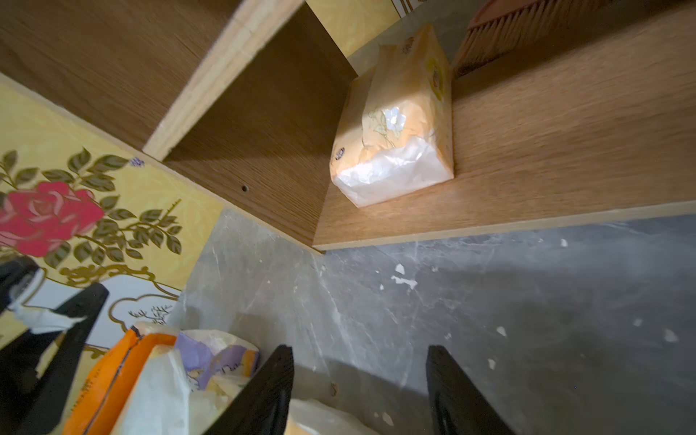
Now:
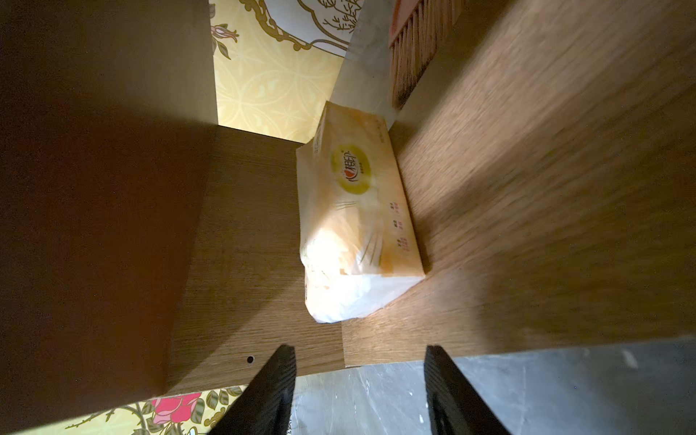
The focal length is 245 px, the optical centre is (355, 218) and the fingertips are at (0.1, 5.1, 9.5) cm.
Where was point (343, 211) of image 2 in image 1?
[428, 98]
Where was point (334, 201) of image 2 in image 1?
[423, 88]
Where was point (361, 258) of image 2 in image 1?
[432, 134]
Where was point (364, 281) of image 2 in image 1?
[425, 149]
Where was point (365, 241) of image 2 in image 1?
[435, 127]
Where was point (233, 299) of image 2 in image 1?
[247, 130]
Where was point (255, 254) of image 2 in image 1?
[277, 109]
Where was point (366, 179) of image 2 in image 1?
[440, 94]
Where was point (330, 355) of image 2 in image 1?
[305, 231]
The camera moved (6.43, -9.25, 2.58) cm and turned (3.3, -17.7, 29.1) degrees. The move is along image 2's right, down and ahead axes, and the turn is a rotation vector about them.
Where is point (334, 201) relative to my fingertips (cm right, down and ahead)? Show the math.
Same point in image 1: (423, 88)
Lens distortion: small
Without the rotation = (423, 88) rotated by (-3.3, 17.7, -29.1) degrees = (429, 57)
Shift in y = 57 − 201 = -144 px
Pixels from centre = 57 − 218 = -161 px
Depth = (focal length × move down − pixels from centre × move ahead) ÷ shift = (245 × (-9.25) − (-161) × 2.58) ÷ (-144) = (-2266.25 − (-415.38)) ÷ (-144) = -1850.87 ÷ (-144) = 12.9 cm
Right of the camera = (x − centre x) × depth ÷ focal length = (334 − 355) × 12.9 ÷ 245 = -1.1 cm
Down from the camera = (y − centre y) × depth ÷ focal length = (201 − 218) × 12.9 ÷ 245 = -0.9 cm
From the fingertips = (right, down, depth) − fingertips = (-1.1, -0.9, 12.9) − (0.1, 5.1, 9.5) = (-1.2, -6.0, 3.4) cm
Is that point where the fingertips would close? no
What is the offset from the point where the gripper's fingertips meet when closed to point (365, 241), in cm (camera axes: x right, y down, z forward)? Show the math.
Same point in image 1: (435, 127)
Lens distortion: small
Without the rotation = (435, 127) rotated by (-3.3, 17.7, -29.1) degrees = (463, 82)
Shift in y = 82 − 241 = -159 px
Pixels from centre = 82 − 218 = -136 px
Depth = (focal length × move down − pixels from centre × move ahead) ÷ shift = (245 × (-9.25) − (-136) × 2.58) ÷ (-159) = (-2266.25 − (-350.88)) ÷ (-159) = -1915.37 ÷ (-159) = 12.0 cm
Right of the camera = (x − centre x) × depth ÷ focal length = (365 − 355) × 12.0 ÷ 245 = 0.5 cm
Down from the camera = (y − centre y) × depth ÷ focal length = (241 − 218) × 12.0 ÷ 245 = 1.1 cm
From the fingertips = (right, down, depth) − fingertips = (0.5, 1.1, 12.0) − (0.1, 5.1, 9.5) = (0.4, -4.0, 2.5) cm
Is that point where the fingertips would close? no
